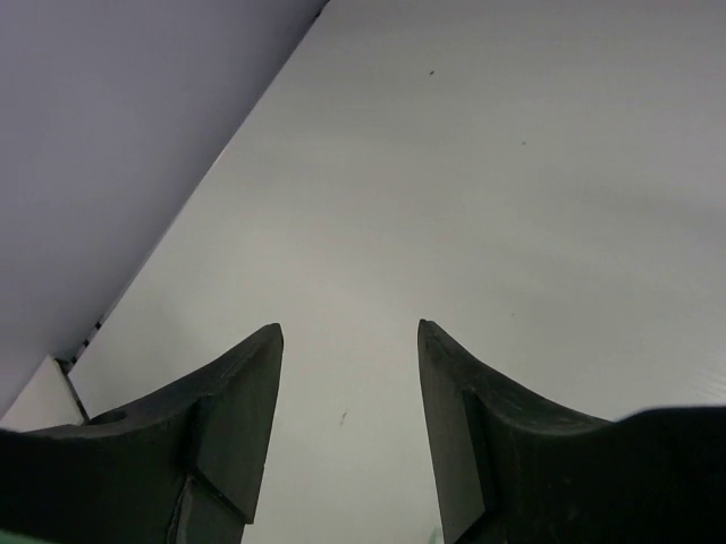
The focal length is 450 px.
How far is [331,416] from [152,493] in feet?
0.971

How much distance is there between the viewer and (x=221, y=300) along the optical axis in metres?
0.491

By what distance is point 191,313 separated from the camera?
51.1 cm

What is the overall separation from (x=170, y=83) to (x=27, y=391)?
1.597 feet

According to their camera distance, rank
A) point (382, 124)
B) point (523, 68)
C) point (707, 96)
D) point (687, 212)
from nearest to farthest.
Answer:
point (687, 212) → point (707, 96) → point (523, 68) → point (382, 124)

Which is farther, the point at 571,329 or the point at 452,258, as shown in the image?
the point at 452,258

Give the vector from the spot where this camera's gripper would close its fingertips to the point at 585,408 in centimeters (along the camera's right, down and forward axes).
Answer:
(13.1, 5.7, 10.5)

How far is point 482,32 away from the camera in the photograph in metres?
0.463

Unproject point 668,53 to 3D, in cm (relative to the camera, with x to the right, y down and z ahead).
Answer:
(22.7, -16.6, 33.2)

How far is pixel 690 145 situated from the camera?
291 mm

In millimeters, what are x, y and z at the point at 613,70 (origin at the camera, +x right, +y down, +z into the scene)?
(196, -162, 351)

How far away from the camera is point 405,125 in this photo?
459 mm

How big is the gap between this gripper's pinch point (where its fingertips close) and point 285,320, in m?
0.283

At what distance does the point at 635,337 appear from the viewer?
0.257 meters

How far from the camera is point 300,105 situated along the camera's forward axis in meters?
0.597

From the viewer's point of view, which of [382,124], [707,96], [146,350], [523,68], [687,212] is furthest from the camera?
[146,350]

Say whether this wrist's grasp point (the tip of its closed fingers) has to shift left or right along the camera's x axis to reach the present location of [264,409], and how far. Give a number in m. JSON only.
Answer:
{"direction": "left", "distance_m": 0.022}

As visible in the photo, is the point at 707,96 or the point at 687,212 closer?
the point at 687,212

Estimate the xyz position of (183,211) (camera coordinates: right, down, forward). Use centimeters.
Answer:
(-25.9, -9.1, 63.6)

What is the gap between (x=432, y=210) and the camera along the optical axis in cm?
38.6

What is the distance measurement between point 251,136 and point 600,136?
45.9cm

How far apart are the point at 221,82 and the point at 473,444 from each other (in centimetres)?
74.2

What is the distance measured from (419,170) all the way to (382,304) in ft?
0.445

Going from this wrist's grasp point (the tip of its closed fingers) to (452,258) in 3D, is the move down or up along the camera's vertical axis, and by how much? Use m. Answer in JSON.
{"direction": "up", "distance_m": 0.032}

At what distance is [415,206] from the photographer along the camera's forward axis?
1.306ft

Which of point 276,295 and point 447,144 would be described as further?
point 276,295

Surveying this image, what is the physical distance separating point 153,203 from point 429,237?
0.497m
